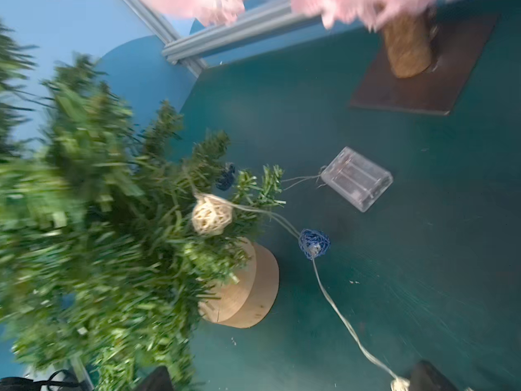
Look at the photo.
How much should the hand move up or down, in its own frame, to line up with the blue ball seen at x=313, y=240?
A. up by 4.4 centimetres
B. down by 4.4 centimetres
B
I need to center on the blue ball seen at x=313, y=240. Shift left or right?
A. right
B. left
A
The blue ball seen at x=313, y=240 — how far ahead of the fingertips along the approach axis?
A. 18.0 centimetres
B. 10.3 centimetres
A
